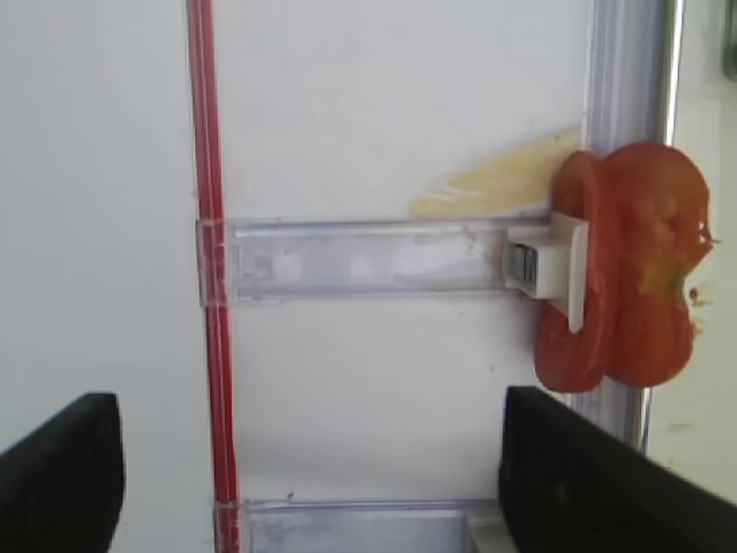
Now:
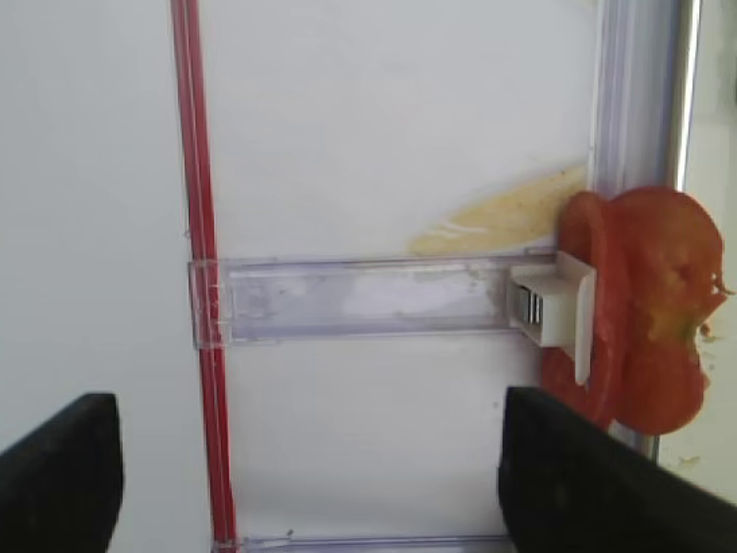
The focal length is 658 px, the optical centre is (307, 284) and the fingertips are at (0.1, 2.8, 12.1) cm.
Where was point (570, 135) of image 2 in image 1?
[564, 101]
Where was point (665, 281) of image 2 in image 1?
[655, 233]
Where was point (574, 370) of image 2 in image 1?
[568, 322]
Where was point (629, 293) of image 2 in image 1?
[621, 248]
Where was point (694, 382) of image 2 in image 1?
[683, 332]
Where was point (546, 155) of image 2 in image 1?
[541, 119]
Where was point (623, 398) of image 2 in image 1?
[614, 351]
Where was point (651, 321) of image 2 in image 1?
[641, 275]
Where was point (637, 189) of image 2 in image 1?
[629, 145]
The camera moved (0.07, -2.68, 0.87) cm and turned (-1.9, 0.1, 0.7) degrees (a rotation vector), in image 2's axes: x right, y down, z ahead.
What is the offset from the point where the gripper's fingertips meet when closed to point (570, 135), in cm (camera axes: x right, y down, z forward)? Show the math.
Same point in image 1: (564, 101)
Lens distortion: small
Without the rotation = (564, 101) rotated by (1.9, -0.1, -0.7) degrees = (563, 74)
Parallax in y = 74 - 135 = -61 px
Pixels from centre = 74 - 284 = -210 px
Depth = (focal length * move down - pixels from centre * move ahead) / parallax = (658 * (-2.68) - (-210) * 0.87) / (-61) = (-1763.44 - (-182.7)) / (-61) = -1580.74 / (-61) = 25.9 cm
Right of the camera ≈ 10.2 cm
Down from the camera ≈ -5.8 cm
Offset = (right, down, depth) - fingertips = (10.2, -5.8, 25.9) - (0.1, 2.8, 12.1) = (10.1, -8.6, 13.8) cm
Between the fingers? no
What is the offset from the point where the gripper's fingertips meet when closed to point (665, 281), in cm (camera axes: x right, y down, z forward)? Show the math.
Same point in image 1: (655, 233)
Lens distortion: small
Without the rotation = (655, 233) rotated by (1.9, -0.1, -0.7) degrees = (654, 207)
Parallax in y = 207 - 281 = -74 px
Pixels from centre = 207 - 284 = -77 px
Depth = (focal length * move down - pixels from centre * move ahead) / parallax = (658 * (-2.68) - (-77) * 0.87) / (-74) = (-1763.44 - (-66.99)) / (-74) = -1696.45 / (-74) = 22.9 cm
Right of the camera = (x - centre x) * depth / focal length = (665 - 307) * 22.9 / 658 = 12.5 cm
Down from the camera = (y - centre y) * depth / focal length = (281 - 284) * 22.9 / 658 = -0.1 cm
Offset = (right, down, depth) - fingertips = (12.5, -0.1, 22.9) - (0.1, 2.8, 12.1) = (12.4, -2.9, 10.8) cm
Between the fingers? no
